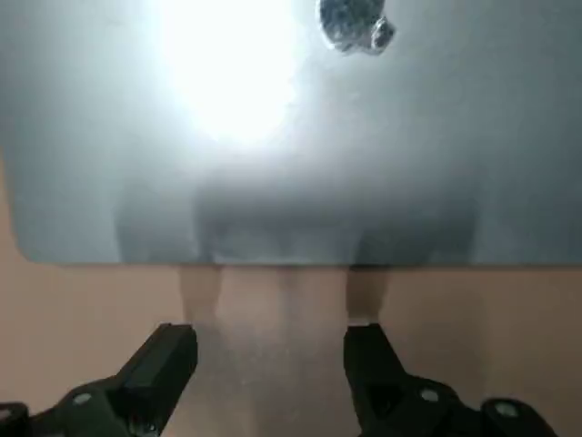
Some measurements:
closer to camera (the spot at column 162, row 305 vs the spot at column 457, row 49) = the spot at column 457, row 49
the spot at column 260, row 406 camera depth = 0.18 m
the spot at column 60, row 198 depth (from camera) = 0.16 m
